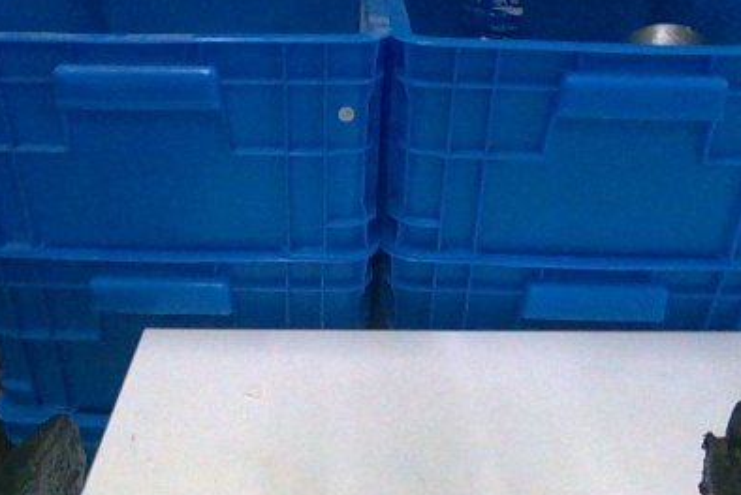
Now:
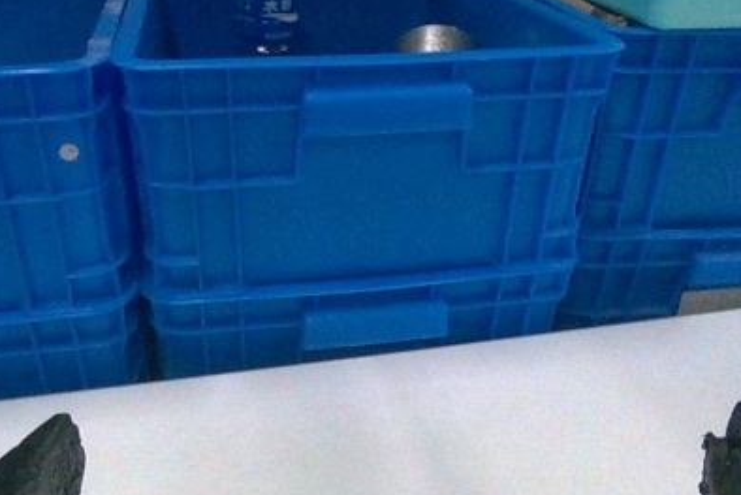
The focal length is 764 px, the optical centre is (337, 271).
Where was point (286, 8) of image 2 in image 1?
[515, 2]
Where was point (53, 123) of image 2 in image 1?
[338, 87]
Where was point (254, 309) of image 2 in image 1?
[482, 274]
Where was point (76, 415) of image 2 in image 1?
[325, 347]
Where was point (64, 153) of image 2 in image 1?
[342, 114]
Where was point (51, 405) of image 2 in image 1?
[299, 338]
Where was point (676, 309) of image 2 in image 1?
out of view
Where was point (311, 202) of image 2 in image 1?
[552, 178]
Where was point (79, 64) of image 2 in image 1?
[368, 37]
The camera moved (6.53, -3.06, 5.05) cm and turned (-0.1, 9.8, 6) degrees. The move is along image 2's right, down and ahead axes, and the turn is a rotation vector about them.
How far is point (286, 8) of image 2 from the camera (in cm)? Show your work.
In image 1: (515, 2)
Lens distortion: small
Without the rotation = (515, 2) rotated by (0.1, -9.8, -6) degrees = (353, -4)
Disparity in x = 353 − 286 = 67 px
Pixels from centre = 353 − 337 = 16 px
Depth = (focal length × move right − pixels from centre × move ahead) / disparity = (764 × 6.53 − 16 × 5.05) / 67 = (4988.92 − 80.8) / 67 = 4908.12 / 67 = 73.3 cm
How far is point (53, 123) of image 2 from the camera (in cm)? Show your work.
In image 1: (338, 87)
Lens distortion: small
Without the rotation = (338, 87) rotated by (0.1, -9.8, -6) degrees = (186, 90)
Disparity in x = 186 − 53 = 133 px
Pixels from centre = 186 − 337 = -151 px
Depth = (focal length × move right − pixels from centre × move ahead) / disparity = (764 × 6.53 − (-151) × 5.05) / 133 = (4988.92 − (-762.55)) / 133 = 5751.47 / 133 = 43.2 cm
